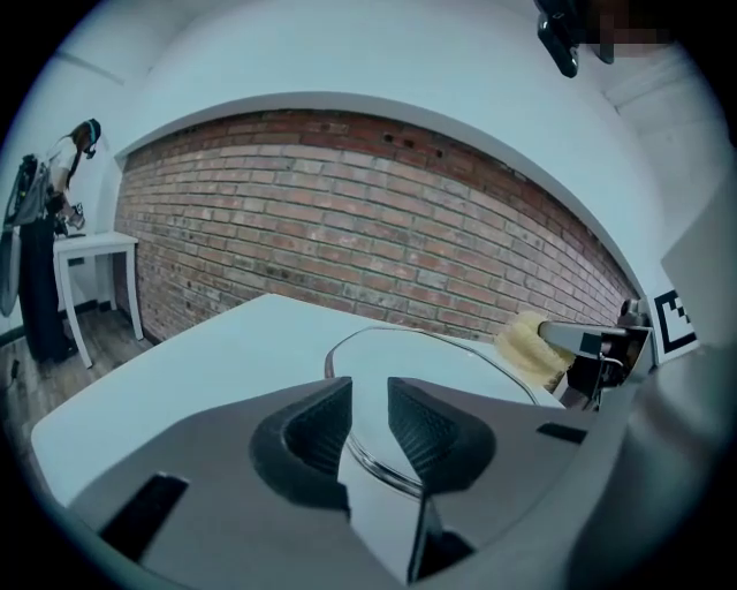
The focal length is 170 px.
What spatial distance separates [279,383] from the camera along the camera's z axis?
20.9cm

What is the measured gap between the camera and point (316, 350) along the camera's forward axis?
305 mm

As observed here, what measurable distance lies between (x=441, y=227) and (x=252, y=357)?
64.3 cm

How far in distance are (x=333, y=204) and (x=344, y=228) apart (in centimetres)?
9.6

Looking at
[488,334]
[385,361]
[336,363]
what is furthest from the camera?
[488,334]

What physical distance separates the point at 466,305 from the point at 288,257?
2.298 feet

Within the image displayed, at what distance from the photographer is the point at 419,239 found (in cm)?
57.9

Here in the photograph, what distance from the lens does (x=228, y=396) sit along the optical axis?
156 mm

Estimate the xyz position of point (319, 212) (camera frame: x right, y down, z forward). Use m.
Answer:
(-0.178, -0.283, 0.564)

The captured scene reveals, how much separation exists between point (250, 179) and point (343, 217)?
1.397 ft

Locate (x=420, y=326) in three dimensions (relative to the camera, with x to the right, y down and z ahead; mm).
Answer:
(192, 128, 645)

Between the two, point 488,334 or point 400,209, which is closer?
point 400,209

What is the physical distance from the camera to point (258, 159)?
1.689 ft

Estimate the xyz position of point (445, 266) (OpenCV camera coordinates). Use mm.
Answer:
(269, -96, 597)

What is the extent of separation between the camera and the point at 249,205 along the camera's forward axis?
55.5 centimetres

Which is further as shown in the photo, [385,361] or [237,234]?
[237,234]

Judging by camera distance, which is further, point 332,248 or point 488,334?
point 488,334

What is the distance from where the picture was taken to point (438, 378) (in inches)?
12.03

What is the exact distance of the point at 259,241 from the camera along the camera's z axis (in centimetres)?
58.4

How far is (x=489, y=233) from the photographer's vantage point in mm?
568

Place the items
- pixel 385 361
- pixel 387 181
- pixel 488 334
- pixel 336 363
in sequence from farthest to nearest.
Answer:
1. pixel 488 334
2. pixel 387 181
3. pixel 385 361
4. pixel 336 363

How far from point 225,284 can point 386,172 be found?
0.783 metres

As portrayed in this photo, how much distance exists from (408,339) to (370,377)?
0.200 m
